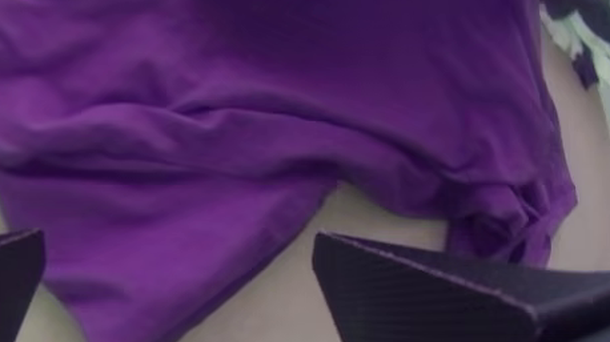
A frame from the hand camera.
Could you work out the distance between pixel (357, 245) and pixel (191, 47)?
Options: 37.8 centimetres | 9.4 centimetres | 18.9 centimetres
18.9 centimetres
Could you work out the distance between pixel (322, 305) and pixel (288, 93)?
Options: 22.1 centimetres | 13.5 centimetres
13.5 centimetres
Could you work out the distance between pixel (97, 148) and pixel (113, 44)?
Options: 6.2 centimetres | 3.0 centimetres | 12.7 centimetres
6.2 centimetres
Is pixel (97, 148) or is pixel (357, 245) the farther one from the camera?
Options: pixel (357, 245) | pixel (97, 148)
pixel (97, 148)
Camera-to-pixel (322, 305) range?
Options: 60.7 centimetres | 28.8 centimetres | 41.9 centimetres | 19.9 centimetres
28.8 centimetres
